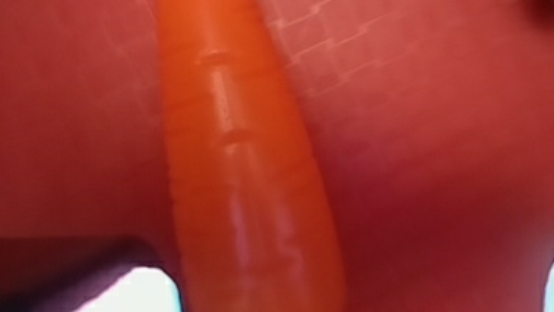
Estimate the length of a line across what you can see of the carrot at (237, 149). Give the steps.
Physical size: about 2.5 cm
Edge pixels: (167, 161), (308, 138)
Size in the image = sqrt((308 - 167)^2 + (161 - 138)^2) = 143 px
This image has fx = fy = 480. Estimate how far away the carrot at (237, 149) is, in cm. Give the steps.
Distance from the camera = focal length * physical size / size in the image = 480 * 2.5 / 143 = 8.4 cm
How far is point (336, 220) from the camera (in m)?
0.11
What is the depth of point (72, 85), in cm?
10.2
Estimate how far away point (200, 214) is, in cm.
8.0
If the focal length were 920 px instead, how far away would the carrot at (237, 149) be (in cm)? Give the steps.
Distance from the camera = focal length * physical size / size in the image = 920 * 2.5 / 143 = 16.1 cm
